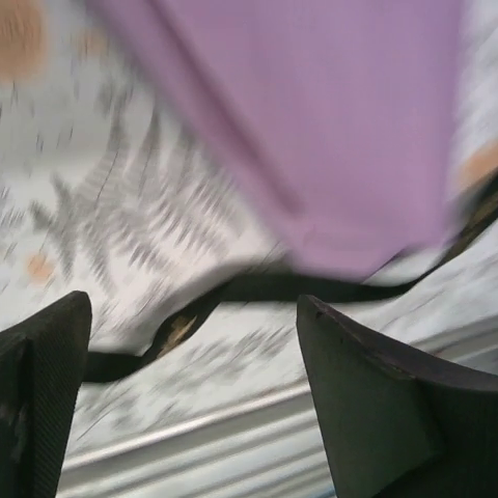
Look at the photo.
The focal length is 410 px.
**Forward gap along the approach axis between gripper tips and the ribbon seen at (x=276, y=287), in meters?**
Roughly 0.079 meters ahead of the tips.

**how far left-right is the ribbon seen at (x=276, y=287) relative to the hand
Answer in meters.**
Maybe 0.058 meters to the right.

